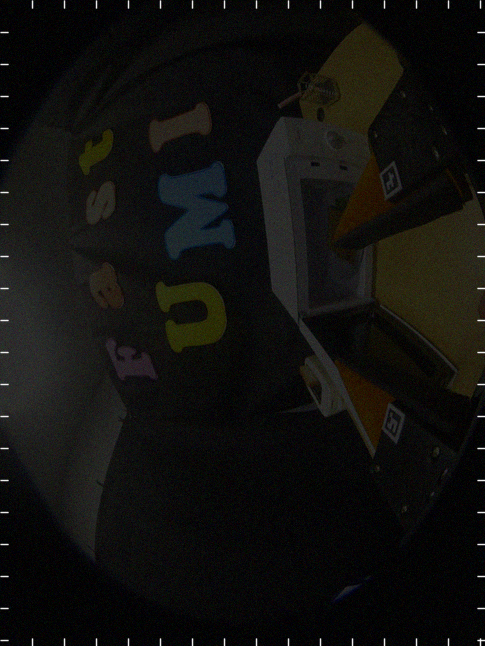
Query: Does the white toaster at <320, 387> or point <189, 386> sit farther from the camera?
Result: When the white toaster at <320, 387> and point <189, 386> are compared by camera distance, the farther is point <189, 386>.
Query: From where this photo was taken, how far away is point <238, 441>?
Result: From where the picture was taken, point <238, 441> is about 96.8 cm away.
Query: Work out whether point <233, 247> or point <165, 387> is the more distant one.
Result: Of point <233, 247> and point <165, 387>, the more remote from the camera is point <165, 387>.
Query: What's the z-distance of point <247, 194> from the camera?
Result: The distance between the camera and point <247, 194> comes out to 68.3 cm.
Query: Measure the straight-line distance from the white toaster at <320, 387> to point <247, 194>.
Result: The actual distance between the white toaster at <320, 387> and point <247, 194> is close to 68.6 cm.
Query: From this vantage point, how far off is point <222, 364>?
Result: In camera coordinates, point <222, 364> has a depth of 97.5 cm.
